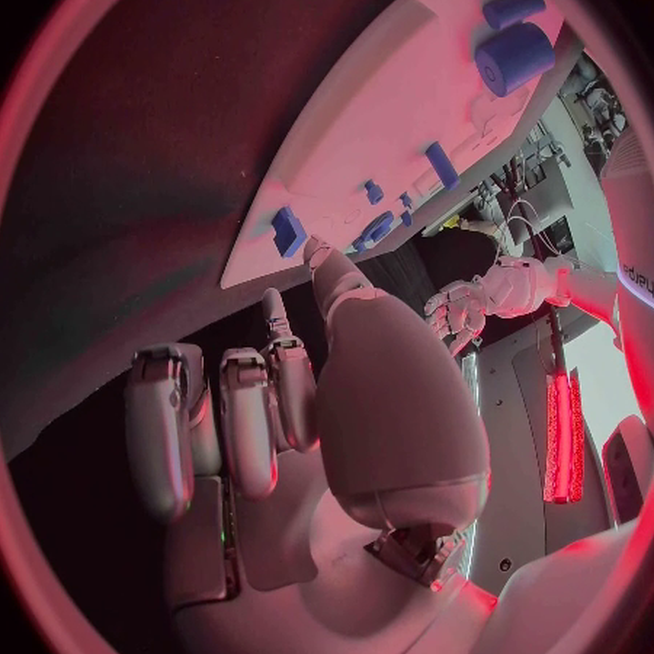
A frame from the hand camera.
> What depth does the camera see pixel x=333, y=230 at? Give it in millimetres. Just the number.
227
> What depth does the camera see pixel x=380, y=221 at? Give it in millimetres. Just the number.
279
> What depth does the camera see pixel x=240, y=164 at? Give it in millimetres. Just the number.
85
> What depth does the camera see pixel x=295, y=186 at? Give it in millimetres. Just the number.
99
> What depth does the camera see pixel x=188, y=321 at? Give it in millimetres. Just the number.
191
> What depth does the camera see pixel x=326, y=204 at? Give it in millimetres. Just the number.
162
